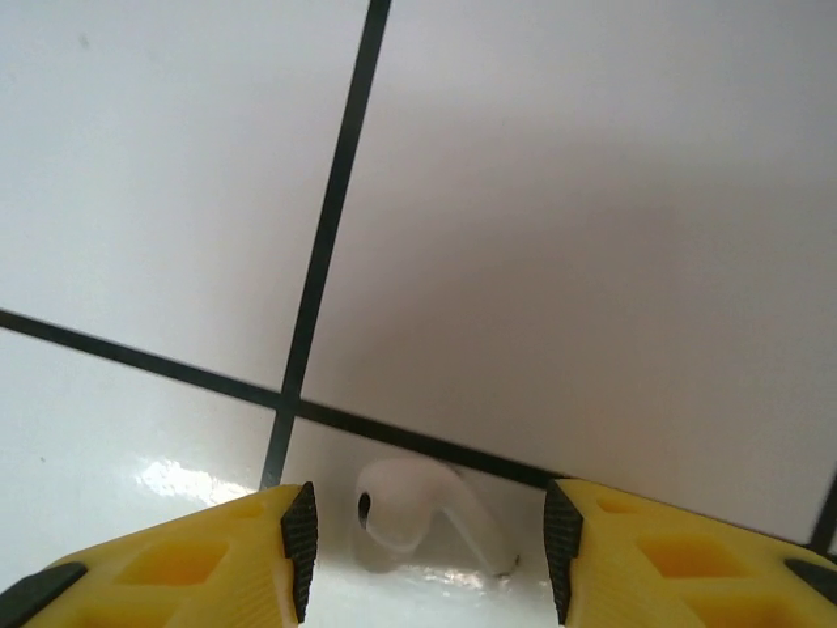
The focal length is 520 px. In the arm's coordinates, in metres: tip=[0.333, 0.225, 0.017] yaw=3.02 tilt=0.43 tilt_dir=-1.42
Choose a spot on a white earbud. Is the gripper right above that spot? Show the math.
White earbud: at (402, 491)
Spot straight below the gripper: (433, 497)
Error right in the image ≈ -0.006 m
Error up in the image ≈ 0.001 m
Image right, in the arm's axes = (cos(yaw), sin(yaw)) = (cos(3.02), sin(3.02)) = (-0.993, 0.121)
Image up, in the arm's axes = (-sin(yaw), cos(yaw)) = (-0.121, -0.993)
Move = error right × image right + error up × image up = -0.006 × (-0.993, 0.121) + 0.001 × (-0.121, -0.993) = (0.006, -0.002) m
Target = tip + move = (0.333, 0.225) + (0.006, -0.002) = (0.339, 0.223) m
Length of the move = √(0.006² + (-0.002)²) = 0.006 m
Lined up (within 0.02 m)? 0.006 < 0.02, so yes
